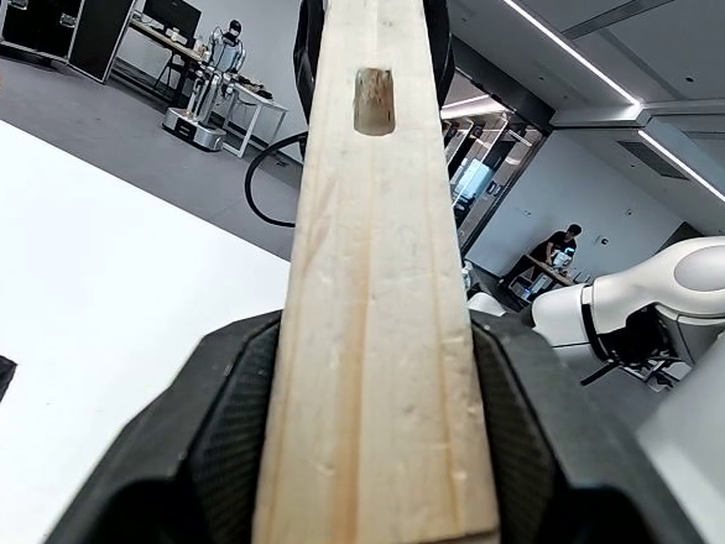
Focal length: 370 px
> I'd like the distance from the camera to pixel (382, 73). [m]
0.108 m.
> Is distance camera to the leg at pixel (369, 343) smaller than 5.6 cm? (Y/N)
N.
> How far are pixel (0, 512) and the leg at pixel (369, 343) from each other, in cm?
26.7 cm.
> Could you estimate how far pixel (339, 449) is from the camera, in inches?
2.6 in.
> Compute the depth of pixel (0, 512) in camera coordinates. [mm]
200 mm.
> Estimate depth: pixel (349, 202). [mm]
90 mm.
